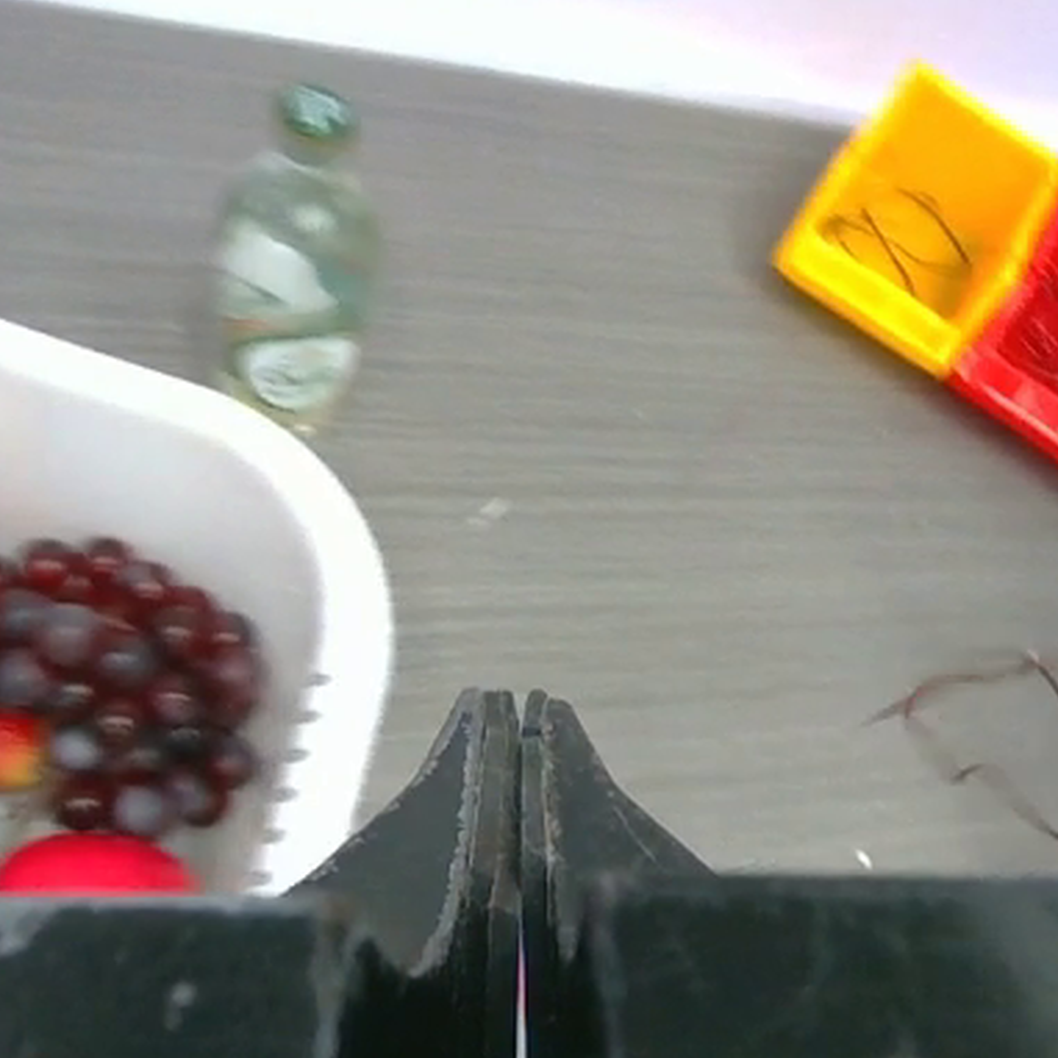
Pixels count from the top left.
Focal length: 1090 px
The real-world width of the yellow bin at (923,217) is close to 12 centimeters.
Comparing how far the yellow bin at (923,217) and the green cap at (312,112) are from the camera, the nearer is the green cap.
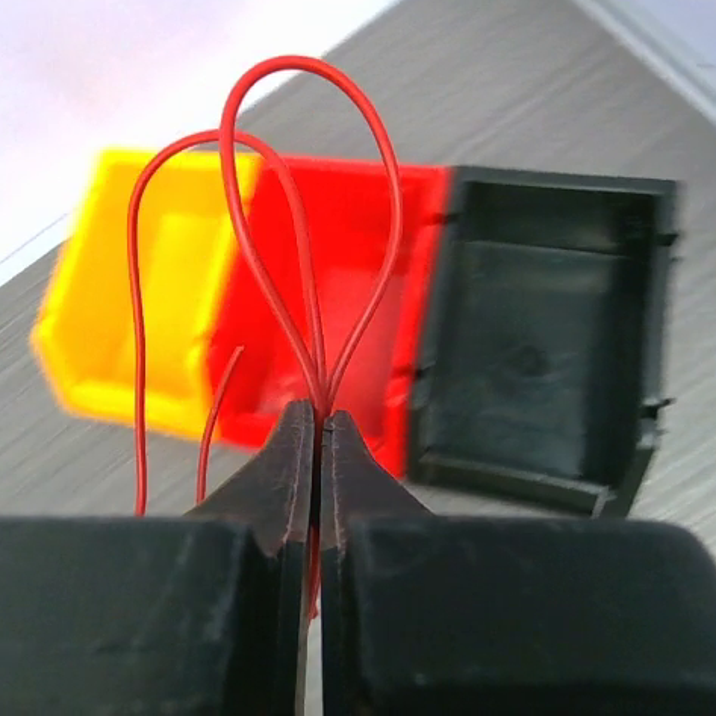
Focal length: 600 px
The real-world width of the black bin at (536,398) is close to 12 centimeters.
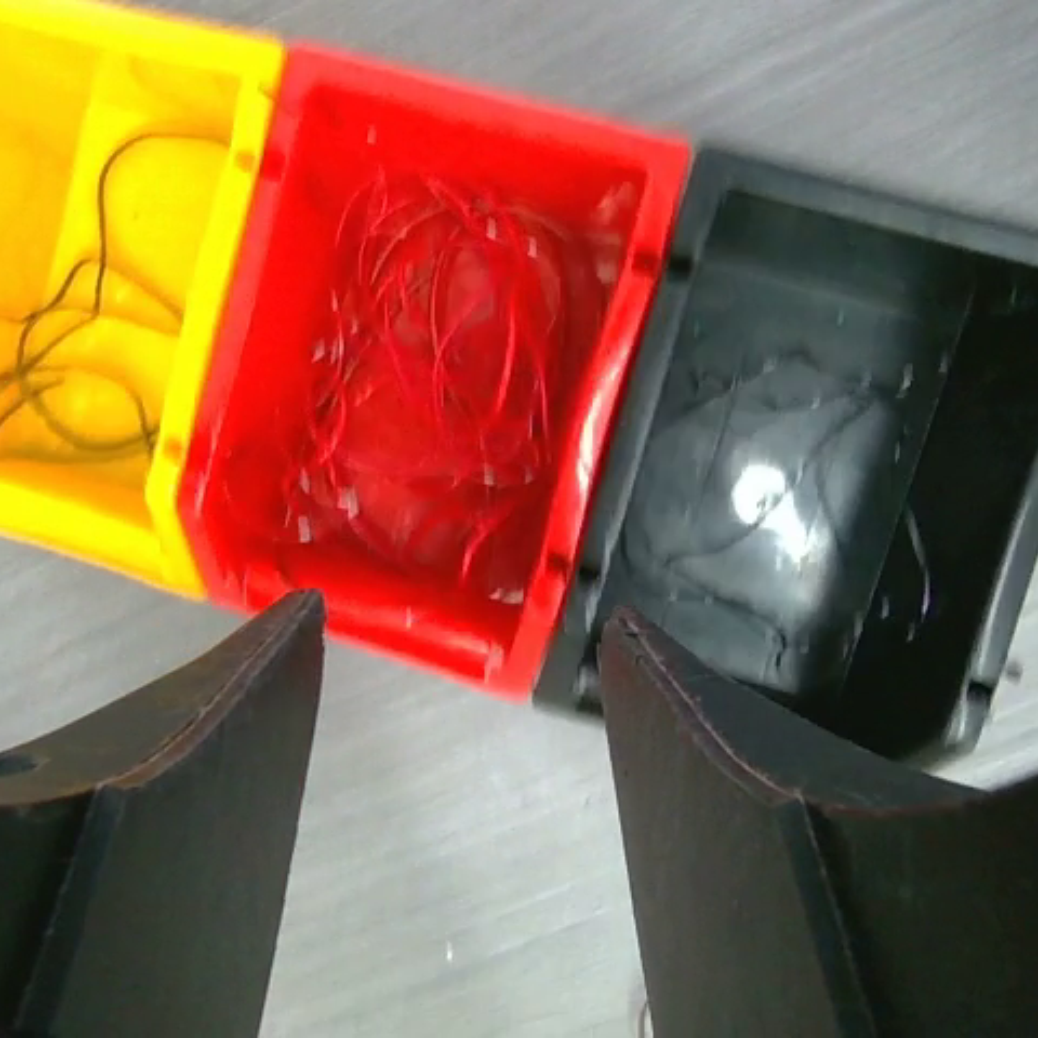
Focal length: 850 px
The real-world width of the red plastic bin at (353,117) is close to 12 centimeters.
